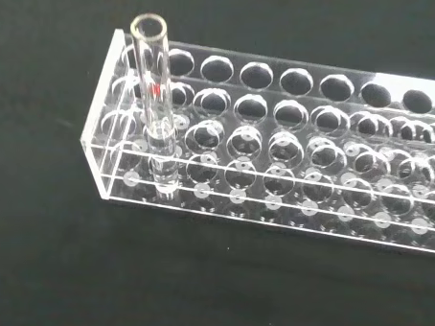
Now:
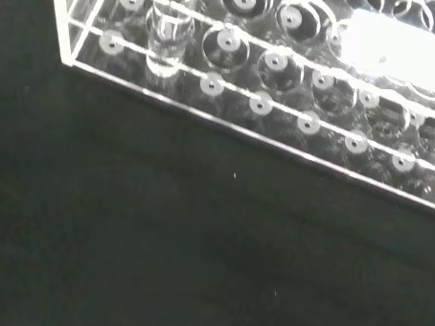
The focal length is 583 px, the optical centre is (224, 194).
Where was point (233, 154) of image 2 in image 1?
[225, 235]
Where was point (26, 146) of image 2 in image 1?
[88, 258]
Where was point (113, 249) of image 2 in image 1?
[156, 315]
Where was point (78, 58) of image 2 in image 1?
[111, 194]
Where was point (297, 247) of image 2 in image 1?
[281, 290]
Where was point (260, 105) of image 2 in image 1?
[237, 198]
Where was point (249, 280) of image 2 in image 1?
[252, 319]
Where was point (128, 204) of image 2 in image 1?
[161, 283]
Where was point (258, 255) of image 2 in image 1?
[255, 300]
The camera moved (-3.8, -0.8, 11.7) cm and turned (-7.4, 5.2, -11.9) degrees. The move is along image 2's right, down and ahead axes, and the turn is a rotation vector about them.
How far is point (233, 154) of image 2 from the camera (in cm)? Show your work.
Match in image 1: (225, 235)
Lens distortion: small
Corrected for the turn = (225, 235) rotated by (7.4, -5.2, 11.9) degrees = (172, 154)
Disparity in x = 172 - 233 = -61 px
Pixels from centre = 172 - 224 = -52 px
Depth = (focal length * move right - pixels from centre * move ahead) / disparity = (583 * (-3.8) - (-52) * 11.7) / (-61) = (-2215.4 - (-608.4)) / (-61) = -1607 / (-61) = 26.3 cm
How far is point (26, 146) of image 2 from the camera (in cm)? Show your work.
Match in image 1: (88, 258)
Lens distortion: small
Corrected for the turn = (88, 258) rotated by (7.4, -5.2, 11.9) degrees = (29, 148)
Disparity in x = 29 - 26 = 3 px, too small to triangulate
Depth: about 24.6 cm
